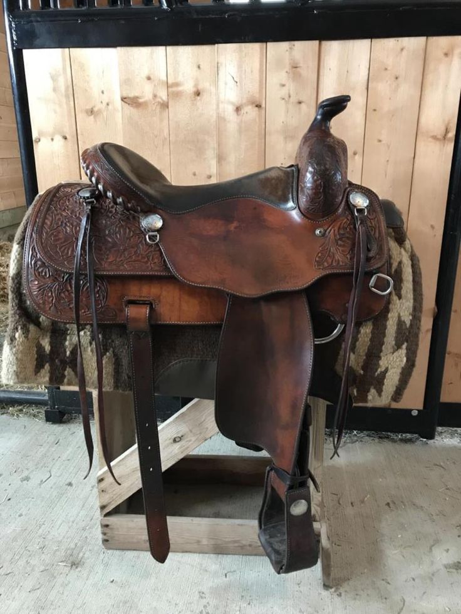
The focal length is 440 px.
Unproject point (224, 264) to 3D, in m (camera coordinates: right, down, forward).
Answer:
(-0.01, -0.08, 0.87)

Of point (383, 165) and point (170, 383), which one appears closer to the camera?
point (170, 383)

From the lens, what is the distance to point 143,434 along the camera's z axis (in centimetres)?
94

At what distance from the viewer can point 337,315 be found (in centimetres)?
90

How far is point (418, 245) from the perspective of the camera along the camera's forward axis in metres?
1.63

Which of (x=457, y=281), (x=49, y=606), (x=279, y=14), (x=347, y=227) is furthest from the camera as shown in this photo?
(x=457, y=281)

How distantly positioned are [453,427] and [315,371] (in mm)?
1252

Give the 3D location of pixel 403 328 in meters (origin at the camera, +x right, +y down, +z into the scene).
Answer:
(0.38, 0.05, 0.97)

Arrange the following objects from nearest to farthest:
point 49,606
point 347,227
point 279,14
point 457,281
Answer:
1. point 347,227
2. point 49,606
3. point 279,14
4. point 457,281

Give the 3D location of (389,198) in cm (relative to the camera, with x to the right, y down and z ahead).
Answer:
(57, -39, 160)

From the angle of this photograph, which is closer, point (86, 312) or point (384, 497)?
point (86, 312)

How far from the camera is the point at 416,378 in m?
1.78

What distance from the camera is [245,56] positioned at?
58.2 inches

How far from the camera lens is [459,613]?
110 cm

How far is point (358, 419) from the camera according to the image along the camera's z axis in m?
1.87

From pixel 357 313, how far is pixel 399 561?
0.83 metres

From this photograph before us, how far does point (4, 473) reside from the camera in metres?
1.63

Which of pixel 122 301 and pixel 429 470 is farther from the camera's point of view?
pixel 429 470

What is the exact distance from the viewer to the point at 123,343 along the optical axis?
0.99 metres

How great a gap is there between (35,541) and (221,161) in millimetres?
1376

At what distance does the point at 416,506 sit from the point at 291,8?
1.66m

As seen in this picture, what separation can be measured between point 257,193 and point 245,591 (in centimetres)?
101

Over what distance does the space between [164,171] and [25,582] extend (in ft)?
4.44
